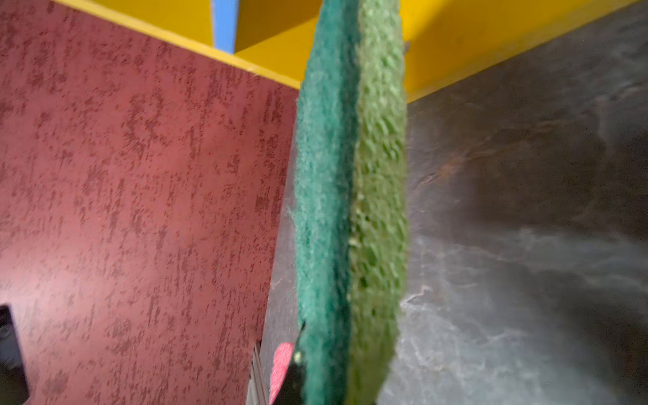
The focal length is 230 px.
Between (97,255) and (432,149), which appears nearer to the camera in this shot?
(432,149)

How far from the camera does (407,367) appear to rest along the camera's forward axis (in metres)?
0.147

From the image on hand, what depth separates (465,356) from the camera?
117 millimetres

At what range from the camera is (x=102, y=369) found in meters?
0.431

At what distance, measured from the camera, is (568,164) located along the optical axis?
9.2 centimetres

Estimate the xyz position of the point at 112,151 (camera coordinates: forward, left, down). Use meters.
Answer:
(0.430, 0.394, -0.080)

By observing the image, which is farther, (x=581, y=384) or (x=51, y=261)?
(x=51, y=261)

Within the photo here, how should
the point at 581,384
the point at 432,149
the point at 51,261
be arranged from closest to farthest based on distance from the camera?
1. the point at 581,384
2. the point at 432,149
3. the point at 51,261

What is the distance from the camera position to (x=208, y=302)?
50.3 cm

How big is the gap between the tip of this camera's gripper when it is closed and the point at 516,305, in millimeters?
89

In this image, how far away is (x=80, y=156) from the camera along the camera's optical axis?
412 mm

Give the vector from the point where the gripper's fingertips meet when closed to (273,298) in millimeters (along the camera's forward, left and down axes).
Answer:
(359, 91, 140)

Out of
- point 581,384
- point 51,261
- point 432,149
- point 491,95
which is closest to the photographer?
point 581,384

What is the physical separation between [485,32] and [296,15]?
12.3 centimetres

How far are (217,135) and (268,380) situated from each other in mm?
467

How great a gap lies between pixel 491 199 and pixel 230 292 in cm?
54.0

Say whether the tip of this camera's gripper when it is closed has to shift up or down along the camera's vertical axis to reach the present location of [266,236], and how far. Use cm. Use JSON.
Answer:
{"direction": "down", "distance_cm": 3.9}

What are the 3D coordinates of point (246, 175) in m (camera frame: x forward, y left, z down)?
(0.529, 0.169, -0.047)

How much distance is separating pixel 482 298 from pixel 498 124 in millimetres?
84

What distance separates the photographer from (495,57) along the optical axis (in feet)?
0.392

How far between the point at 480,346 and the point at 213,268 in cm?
51.2

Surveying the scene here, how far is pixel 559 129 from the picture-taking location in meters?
0.096

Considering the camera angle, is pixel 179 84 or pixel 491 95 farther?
pixel 179 84

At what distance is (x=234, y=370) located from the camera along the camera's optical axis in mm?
527

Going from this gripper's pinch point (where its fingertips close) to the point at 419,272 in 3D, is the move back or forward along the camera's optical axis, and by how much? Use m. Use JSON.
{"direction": "forward", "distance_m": 0.055}

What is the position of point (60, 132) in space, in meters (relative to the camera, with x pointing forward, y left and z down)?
(0.401, 0.459, -0.106)

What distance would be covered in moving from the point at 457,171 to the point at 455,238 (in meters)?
0.037
